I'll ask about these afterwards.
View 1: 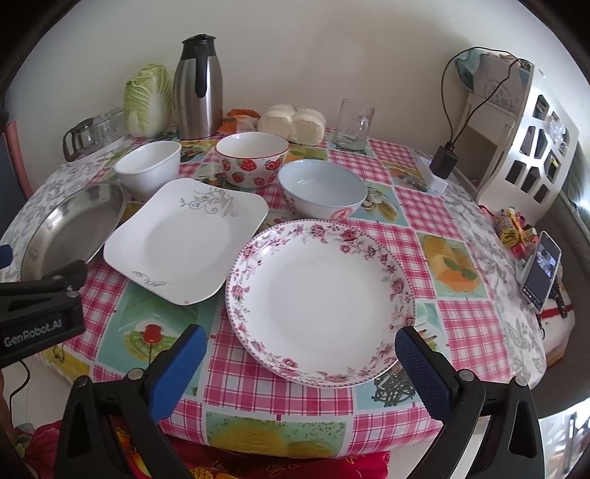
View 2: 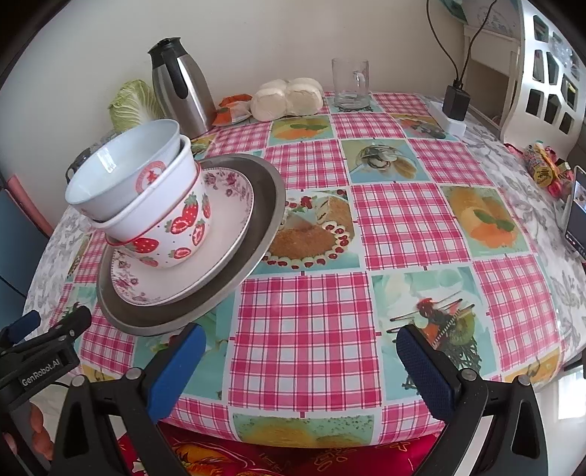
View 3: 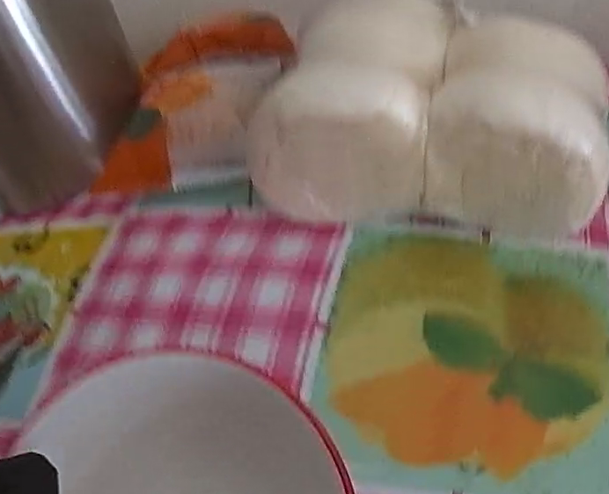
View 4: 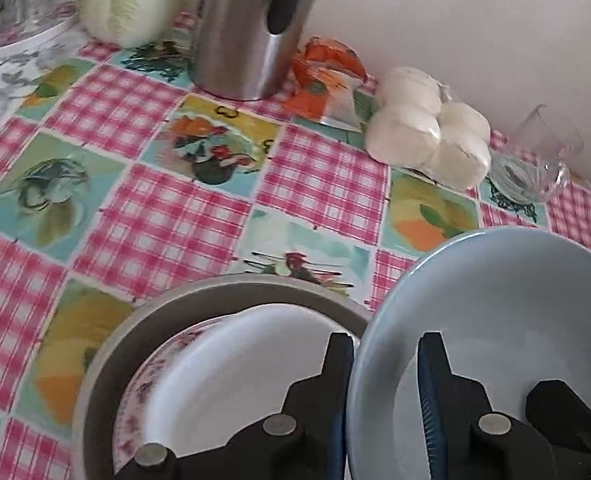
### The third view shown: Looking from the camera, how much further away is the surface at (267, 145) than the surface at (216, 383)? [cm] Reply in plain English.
8 centimetres, approximately.

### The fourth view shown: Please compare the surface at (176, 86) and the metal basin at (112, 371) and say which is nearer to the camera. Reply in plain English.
Closer: the metal basin at (112, 371)

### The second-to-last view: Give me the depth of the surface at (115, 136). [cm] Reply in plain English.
I'd estimate 32 centimetres.

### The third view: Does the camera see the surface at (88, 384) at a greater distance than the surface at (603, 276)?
No.

